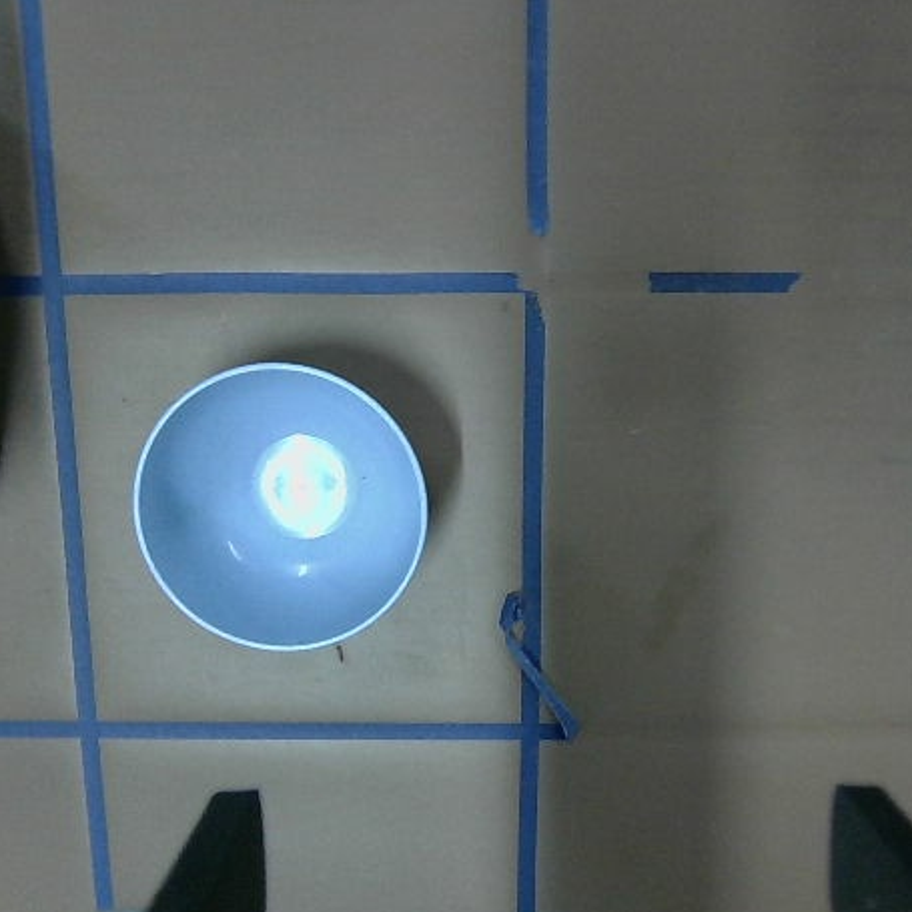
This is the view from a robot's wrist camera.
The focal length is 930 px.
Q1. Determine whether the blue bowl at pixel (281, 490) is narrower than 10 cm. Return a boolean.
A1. false

